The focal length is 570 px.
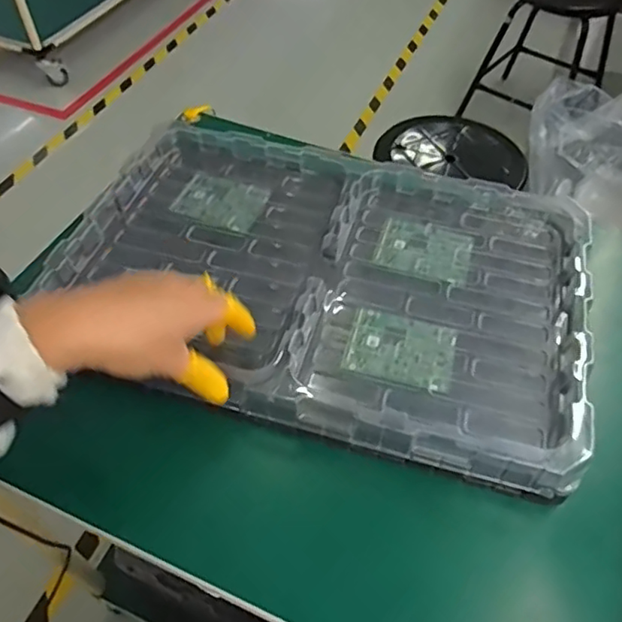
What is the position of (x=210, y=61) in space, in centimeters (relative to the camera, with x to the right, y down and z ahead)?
(-38.7, -96.4, 221.2)

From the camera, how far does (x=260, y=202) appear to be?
621mm

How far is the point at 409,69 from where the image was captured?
2.088 m

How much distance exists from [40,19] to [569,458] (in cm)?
220.7

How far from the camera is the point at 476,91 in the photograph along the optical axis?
5.964 feet

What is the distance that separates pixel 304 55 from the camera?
234.4 cm

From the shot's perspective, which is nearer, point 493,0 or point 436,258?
point 436,258

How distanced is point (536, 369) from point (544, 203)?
0.643 ft

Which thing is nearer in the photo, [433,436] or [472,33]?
[433,436]

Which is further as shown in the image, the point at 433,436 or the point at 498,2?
the point at 498,2

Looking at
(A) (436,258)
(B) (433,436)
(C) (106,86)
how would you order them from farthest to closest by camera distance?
1. (C) (106,86)
2. (A) (436,258)
3. (B) (433,436)

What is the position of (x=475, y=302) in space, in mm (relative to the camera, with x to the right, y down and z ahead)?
(152, -8, 527)

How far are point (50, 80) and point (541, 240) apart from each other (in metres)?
1.946

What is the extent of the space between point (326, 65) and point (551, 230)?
198.4cm

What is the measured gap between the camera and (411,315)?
523mm

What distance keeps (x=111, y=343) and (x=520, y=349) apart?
1.094 ft

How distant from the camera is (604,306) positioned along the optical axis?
0.623 m

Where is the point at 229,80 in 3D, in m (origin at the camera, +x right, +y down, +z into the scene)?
(-0.320, -0.908, 2.252)

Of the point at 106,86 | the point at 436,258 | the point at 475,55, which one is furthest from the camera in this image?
the point at 475,55

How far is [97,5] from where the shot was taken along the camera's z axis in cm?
214.8

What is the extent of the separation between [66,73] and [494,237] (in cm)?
191.1

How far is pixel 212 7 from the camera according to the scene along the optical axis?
231.4 centimetres

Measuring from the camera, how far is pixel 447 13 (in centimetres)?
232.1
